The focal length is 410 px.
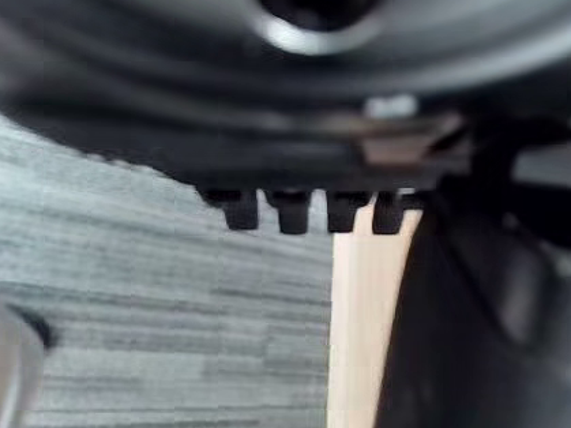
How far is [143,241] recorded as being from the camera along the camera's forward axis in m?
0.599

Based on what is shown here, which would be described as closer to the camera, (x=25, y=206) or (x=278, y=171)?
(x=278, y=171)

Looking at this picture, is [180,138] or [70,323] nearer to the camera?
[180,138]

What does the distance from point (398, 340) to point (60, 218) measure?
0.588 m

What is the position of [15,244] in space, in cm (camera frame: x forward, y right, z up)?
(53.5, -33.3, -4.1)

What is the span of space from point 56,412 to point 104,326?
0.108 meters

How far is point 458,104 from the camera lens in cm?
4.9

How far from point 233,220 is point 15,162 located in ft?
1.799

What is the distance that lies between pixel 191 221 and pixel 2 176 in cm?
23.7

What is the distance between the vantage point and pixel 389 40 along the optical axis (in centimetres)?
4.6

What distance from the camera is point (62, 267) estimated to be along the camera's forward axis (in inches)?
21.58

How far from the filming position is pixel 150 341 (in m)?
0.567

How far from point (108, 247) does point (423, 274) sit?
0.580 metres

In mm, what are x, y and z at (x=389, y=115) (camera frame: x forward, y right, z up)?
(50, 13, 12)

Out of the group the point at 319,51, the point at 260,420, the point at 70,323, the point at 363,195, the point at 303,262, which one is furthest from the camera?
the point at 303,262

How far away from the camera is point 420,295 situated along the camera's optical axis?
0.203 feet

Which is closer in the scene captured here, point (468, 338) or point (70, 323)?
point (468, 338)

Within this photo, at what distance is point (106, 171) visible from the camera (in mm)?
605

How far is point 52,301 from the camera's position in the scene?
534 mm

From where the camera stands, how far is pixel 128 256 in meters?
0.585

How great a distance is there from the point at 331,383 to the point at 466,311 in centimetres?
66.8

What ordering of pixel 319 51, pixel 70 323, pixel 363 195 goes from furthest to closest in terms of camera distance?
pixel 70 323, pixel 363 195, pixel 319 51

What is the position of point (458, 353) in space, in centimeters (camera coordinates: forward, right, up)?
(5.3, 2.4, -2.0)
